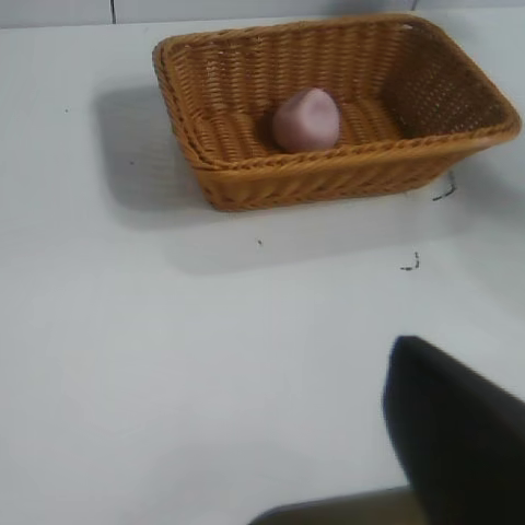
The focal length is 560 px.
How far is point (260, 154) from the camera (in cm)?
49.5
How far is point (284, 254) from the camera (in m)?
0.436
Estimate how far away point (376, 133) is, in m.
0.520
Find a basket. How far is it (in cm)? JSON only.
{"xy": [419, 106], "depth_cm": 50.5}
